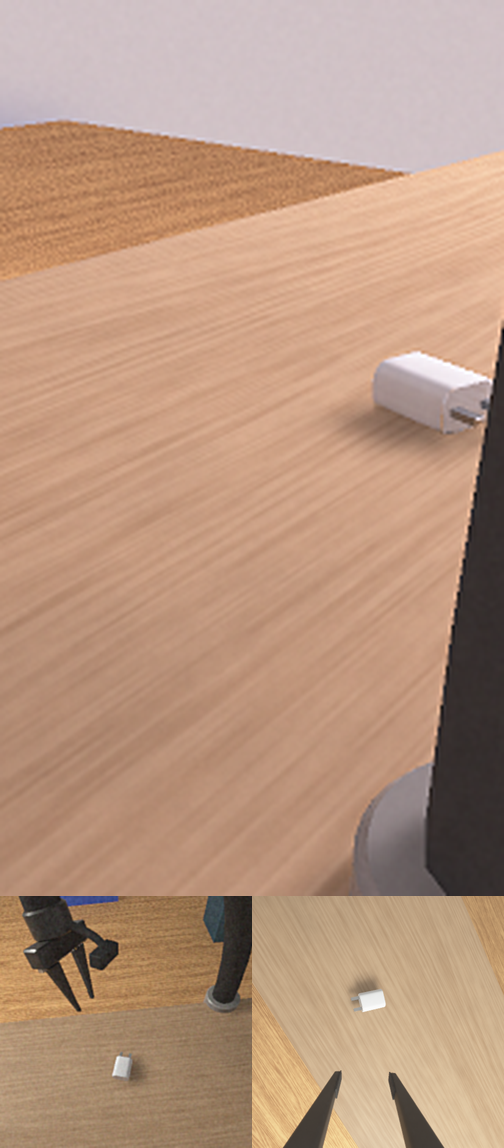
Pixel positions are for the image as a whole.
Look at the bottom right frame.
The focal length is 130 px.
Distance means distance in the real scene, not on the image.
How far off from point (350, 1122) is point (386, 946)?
0.39m

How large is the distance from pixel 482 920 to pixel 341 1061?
1883 mm

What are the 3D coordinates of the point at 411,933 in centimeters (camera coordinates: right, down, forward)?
(7.3, -20.1, 29.9)

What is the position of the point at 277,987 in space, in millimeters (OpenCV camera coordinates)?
(-191, -65, 219)

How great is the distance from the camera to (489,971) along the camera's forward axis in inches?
14.35

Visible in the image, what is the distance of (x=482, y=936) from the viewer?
1362 millimetres

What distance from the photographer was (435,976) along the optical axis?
31.8 cm

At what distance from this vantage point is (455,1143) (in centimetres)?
33.6

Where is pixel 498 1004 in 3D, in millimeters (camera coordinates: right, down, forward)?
(314, -46, 374)

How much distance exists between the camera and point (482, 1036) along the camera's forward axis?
0.36 m

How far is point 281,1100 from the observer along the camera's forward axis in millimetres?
842

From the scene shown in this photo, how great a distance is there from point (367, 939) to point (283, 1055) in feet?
3.20

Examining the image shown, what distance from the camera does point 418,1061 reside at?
12.03 inches

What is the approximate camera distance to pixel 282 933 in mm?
221

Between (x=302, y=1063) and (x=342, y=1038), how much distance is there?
2.771ft

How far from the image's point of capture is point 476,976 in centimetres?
35.3
